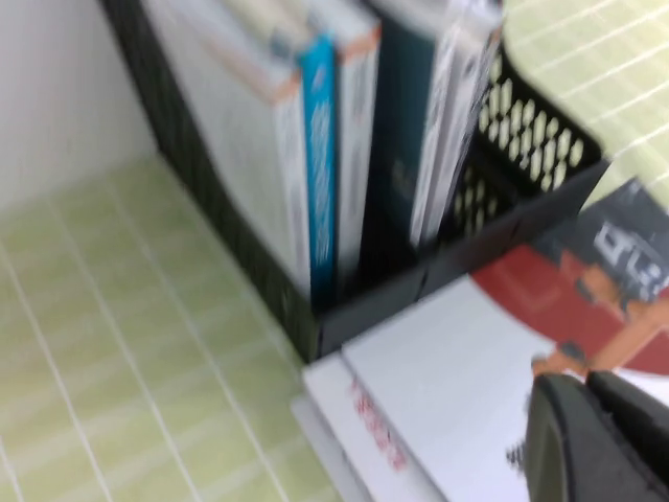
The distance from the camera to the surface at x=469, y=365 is 447 millimetres.
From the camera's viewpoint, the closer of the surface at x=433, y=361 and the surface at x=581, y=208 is the surface at x=433, y=361.
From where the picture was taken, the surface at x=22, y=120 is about 486 millimetres away.
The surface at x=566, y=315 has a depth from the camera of 477 millimetres.
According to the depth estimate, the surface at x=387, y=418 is 424 millimetres from the camera.
